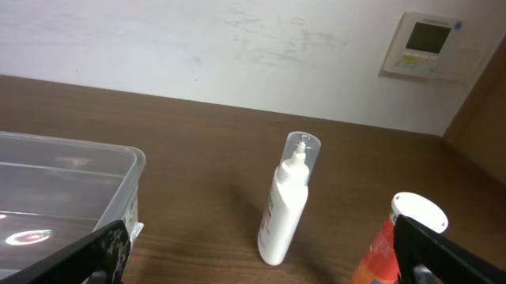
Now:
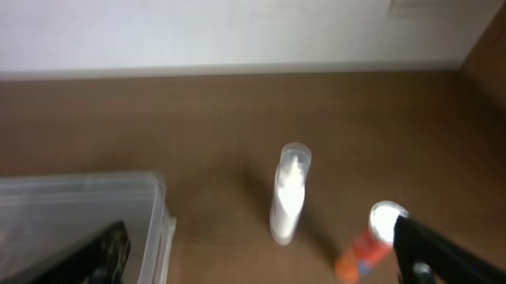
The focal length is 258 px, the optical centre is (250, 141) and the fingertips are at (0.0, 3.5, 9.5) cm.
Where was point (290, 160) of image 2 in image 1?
[296, 143]
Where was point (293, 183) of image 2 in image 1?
[298, 174]
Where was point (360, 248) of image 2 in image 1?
[375, 256]
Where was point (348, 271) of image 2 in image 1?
out of view
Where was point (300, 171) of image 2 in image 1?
[306, 160]
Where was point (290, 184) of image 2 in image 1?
[294, 175]
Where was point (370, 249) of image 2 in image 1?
[391, 253]
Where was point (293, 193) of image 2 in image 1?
[296, 188]
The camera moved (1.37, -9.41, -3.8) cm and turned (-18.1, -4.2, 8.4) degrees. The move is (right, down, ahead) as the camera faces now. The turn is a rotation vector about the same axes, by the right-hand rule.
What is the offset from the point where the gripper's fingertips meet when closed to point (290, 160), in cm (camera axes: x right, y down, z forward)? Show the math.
Match in image 1: (296, 143)
Lens distortion: small
With the camera's turn undone = (296, 143) rotated by (18.1, 4.2, -8.4) degrees = (312, 50)
Disparity in y = 50 − 160 = -110 px
Pixels from centre = 50 − 141 = -91 px
Depth = (focal length × move down − pixels from centre × move ahead) / disparity = (258 × (-9.41) − (-91) × (-3.8)) / (-110) = (-2427.78 − 345.8) / (-110) = -2773.58 / (-110) = 25.2 cm
Right of the camera = (x − centre x) × depth / focal length = (290 − 250) × 25.2 / 258 = 3.9 cm
Down from the camera = (y − centre y) × depth / focal length = (160 − 141) × 25.2 / 258 = 1.9 cm
From the fingertips = (right, down, depth) − fingertips = (3.9, 1.9, 25.2) − (0.0, 3.5, 9.5) = (3.9, -1.6, 15.7) cm
If I closed now, would that point be between the fingertips? no
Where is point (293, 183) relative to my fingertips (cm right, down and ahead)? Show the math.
Match in image 1: (298, 174)
Lens distortion: small
With the camera's turn undone = (298, 174) rotated by (18.1, 4.2, -8.4) degrees = (317, 83)
Disparity in y = 83 − 183 = -100 px
Pixels from centre = 83 − 141 = -58 px
Depth = (focal length × move down − pixels from centre × move ahead) / disparity = (258 × (-9.41) − (-58) × (-3.8)) / (-100) = (-2427.78 − 220.4) / (-100) = -2648.18 / (-100) = 26.5 cm
Right of the camera = (x − centre x) × depth / focal length = (293 − 250) × 26.5 / 258 = 4.4 cm
Down from the camera = (y − centre y) × depth / focal length = (183 − 141) × 26.5 / 258 = 4.3 cm
From the fingertips = (right, down, depth) − fingertips = (4.4, 4.3, 26.5) − (0.0, 3.5, 9.5) = (4.4, 0.8, 17.0) cm
If I closed now, would that point be between the fingertips? no
